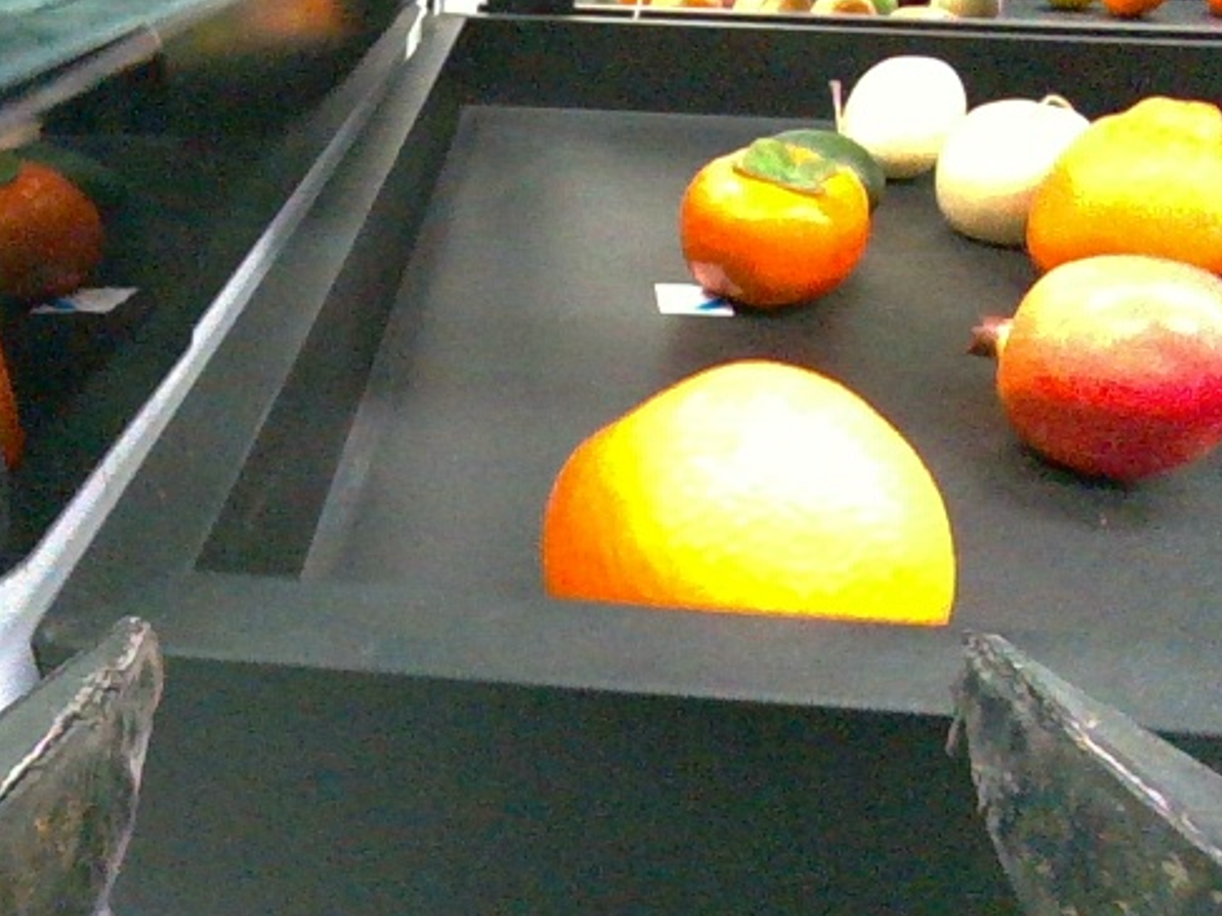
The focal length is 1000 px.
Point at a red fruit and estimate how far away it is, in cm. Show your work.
Pixel: (1127, 352)
Edges: (1078, 262), (1176, 466)
Apparent span = √((1176 − 1078)² + (466 − 262)²) = 226 px
True span ≈ 7.1 cm
Depth = focal length × true span / apparent span = 1000 × 7.1 / 226 = 31.4 cm
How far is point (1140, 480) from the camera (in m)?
0.33
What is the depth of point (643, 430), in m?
0.22
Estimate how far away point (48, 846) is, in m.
0.08
